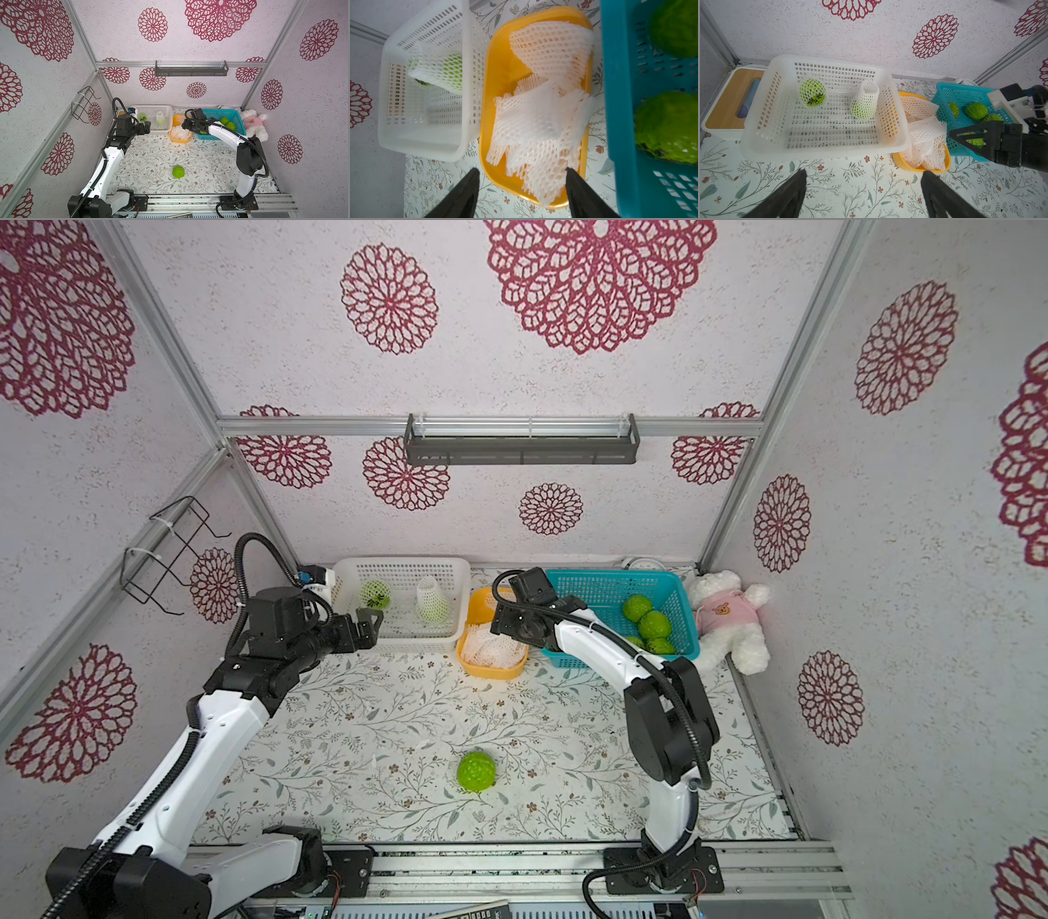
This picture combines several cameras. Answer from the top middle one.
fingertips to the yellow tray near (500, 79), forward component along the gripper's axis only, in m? The yellow tray near (500, 79) is 0.17 meters ahead.
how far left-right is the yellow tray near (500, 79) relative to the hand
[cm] 4 centimeters left to line up with the yellow tray near (500, 79).
